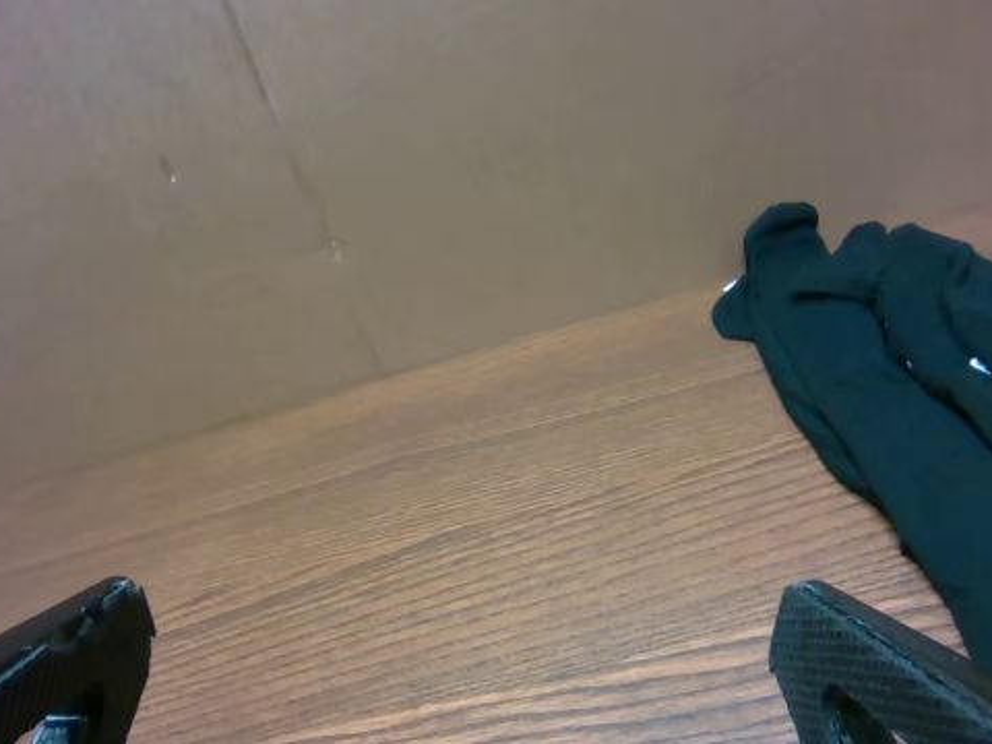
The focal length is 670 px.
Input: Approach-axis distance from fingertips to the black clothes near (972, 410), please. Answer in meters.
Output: about 0.214 meters
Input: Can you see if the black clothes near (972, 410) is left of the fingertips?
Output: no
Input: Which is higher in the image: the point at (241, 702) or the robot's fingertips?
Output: the robot's fingertips
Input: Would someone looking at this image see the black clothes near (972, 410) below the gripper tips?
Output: no
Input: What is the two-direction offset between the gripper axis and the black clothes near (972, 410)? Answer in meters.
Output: 0.246 meters right, then 0.080 meters down
